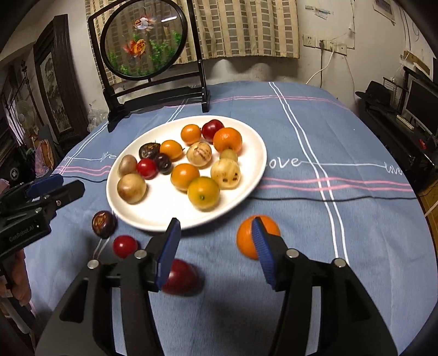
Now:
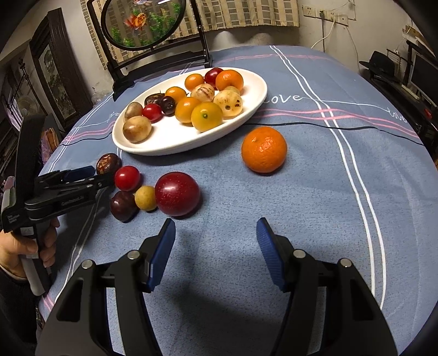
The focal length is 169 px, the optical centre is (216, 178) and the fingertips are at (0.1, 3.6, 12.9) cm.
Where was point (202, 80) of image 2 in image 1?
[200, 132]
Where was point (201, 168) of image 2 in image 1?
[197, 248]
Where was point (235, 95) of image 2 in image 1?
[233, 167]
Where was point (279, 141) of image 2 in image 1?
[273, 231]
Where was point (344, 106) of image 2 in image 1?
[342, 169]
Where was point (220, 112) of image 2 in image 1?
[217, 188]
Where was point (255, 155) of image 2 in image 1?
[249, 247]
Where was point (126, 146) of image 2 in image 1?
[121, 213]
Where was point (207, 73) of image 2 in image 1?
[205, 126]
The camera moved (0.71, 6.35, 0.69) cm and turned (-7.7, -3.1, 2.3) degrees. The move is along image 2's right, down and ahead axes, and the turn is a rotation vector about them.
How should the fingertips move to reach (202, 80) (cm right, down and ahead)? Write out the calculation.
Match in image 1: (200, 132)
Lens distortion: too large to triangulate
Depth ~ 27.4 cm
Right of the camera ~ -2.6 cm
Down from the camera ~ -18.4 cm
Offset = (right, down, depth) - fingertips = (-2.6, -18.4, 27.4) - (0.1, 3.6, 12.9) = (-2.7, -22.0, 14.5) cm
Would the fingertips close on that exact spot? no
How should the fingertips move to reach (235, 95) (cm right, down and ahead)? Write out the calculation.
Match in image 1: (233, 167)
Lens distortion: too large to triangulate
Depth ~ 19.5 cm
Right of the camera ~ 2.4 cm
Down from the camera ~ -10.6 cm
Offset = (right, down, depth) - fingertips = (2.4, -10.6, 19.5) - (0.1, 3.6, 12.9) = (2.3, -14.2, 6.6) cm
Would the fingertips close on that exact spot? no
